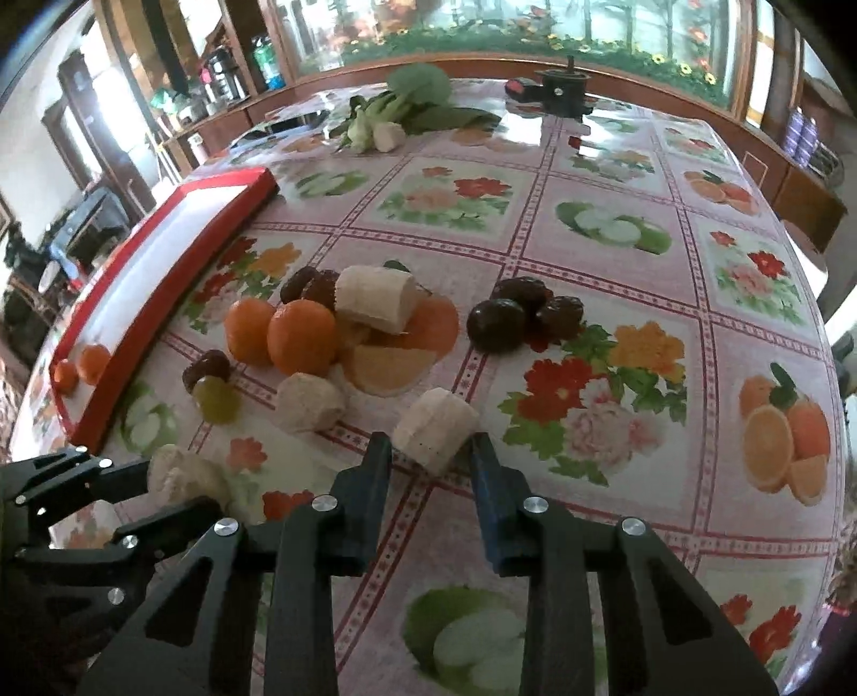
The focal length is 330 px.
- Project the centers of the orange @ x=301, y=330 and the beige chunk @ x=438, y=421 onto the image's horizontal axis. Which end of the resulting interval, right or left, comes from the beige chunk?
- Right
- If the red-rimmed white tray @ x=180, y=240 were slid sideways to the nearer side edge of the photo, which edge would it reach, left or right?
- Left
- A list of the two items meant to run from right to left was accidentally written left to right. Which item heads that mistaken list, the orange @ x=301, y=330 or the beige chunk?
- The orange
